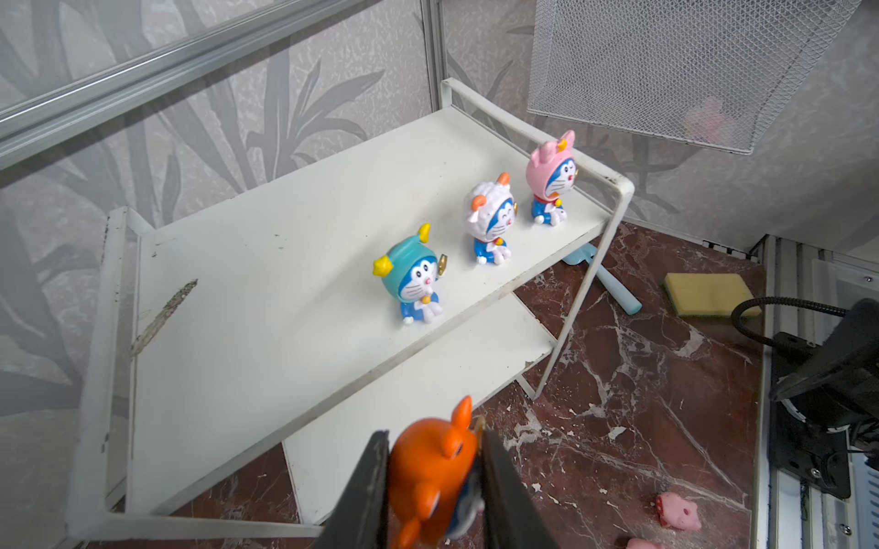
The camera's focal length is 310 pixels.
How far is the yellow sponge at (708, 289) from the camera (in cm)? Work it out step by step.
Actual size ≈ 7.5 cm
Opposite edges: (708, 273), (708, 316)
Apparent size = 316 − 273 = 43 px
Distance = focal length × actual size ÷ apparent size = 310 × 7.5 ÷ 43 = 54.1 cm
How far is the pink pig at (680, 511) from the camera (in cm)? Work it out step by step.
Actual size ≈ 4.4 cm
Opposite edges: (658, 511), (697, 511)
Apparent size = 697 − 658 = 39 px
Distance = focal length × actual size ÷ apparent size = 310 × 4.4 ÷ 39 = 35.0 cm
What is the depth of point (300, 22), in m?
0.422
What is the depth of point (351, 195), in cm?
24.4
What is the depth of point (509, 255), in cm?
18.7
